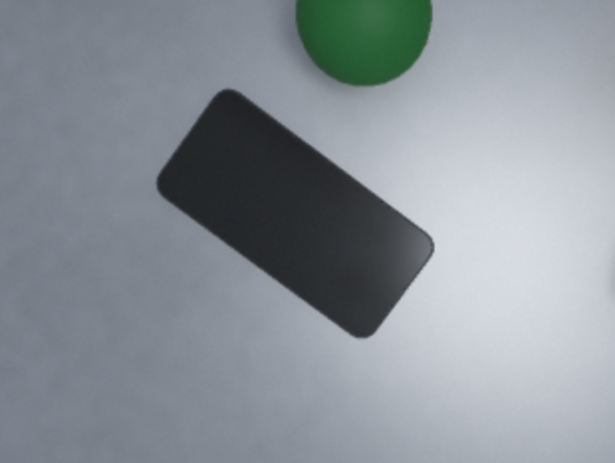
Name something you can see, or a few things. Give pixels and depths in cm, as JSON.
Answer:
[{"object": "phone", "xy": [294, 213], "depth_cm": 37.6}, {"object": "ball", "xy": [364, 12], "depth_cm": 31.5}]

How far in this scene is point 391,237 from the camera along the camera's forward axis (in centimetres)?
37.0

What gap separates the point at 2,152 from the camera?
40.3 cm

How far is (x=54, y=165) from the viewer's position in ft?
1.311

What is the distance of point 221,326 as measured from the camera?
0.389 m

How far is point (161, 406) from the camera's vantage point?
1.287 feet
